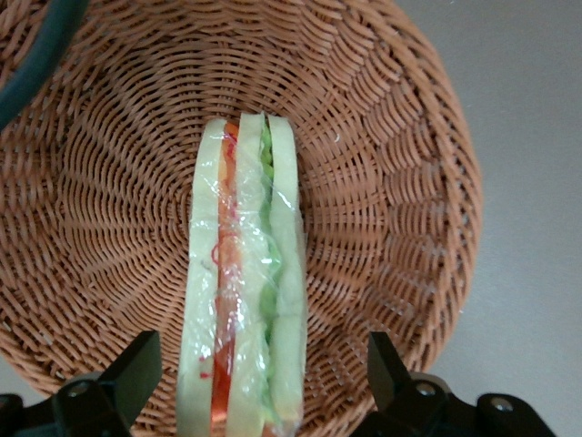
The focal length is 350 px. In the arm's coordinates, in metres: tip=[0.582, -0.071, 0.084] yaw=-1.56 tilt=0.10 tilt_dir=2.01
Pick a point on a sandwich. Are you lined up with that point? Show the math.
Sandwich: pixel (243, 273)
Where the gripper would land: (267, 336)
Offset right in the picture: about -0.006 m
Offset up in the picture: about 0.036 m
Picture right, in the arm's axes = (cos(yaw), sin(yaw)) = (cos(-1.56), sin(-1.56)) = (0.011, -1.000)
Picture up, in the arm's axes = (-sin(yaw), cos(yaw)) = (1.000, 0.011)
Move = offset right * picture right + offset up * picture up = -0.006 * (0.011, -1.000) + 0.036 * (1.000, 0.011) = (0.036, 0.006) m
Goal = tip + move = (0.582, -0.071) + (0.036, 0.006) = (0.618, -0.065) m
Length of the move = sqrt(0.036^2 + 0.006^2) = 0.036 m
Lined up (within 0.02 m)? 0.036 >= 0.02, so no
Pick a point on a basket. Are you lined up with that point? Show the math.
Basket: pixel (391, 165)
Where the gripper would land: (267, 336)
Offset right in the picture: about 0.065 m
Offset up in the picture: about 0.075 m
Picture right, in the arm's axes = (cos(yaw), sin(yaw)) = (cos(-1.56), sin(-1.56)) = (0.011, -1.000)
Picture up, in the arm's axes = (-sin(yaw), cos(yaw)) = (1.000, 0.011)
Move = offset right * picture right + offset up * picture up = 0.065 * (0.011, -1.000) + 0.075 * (1.000, 0.011) = (0.076, -0.064) m
Goal = tip + move = (0.582, -0.071) + (0.076, -0.064) = (0.658, -0.135) m
Length of the move = sqrt(0.076^2 + (-0.064)^2) = 0.099 m
Lined up (within 0.02 m)? 0.099 >= 0.02, so no
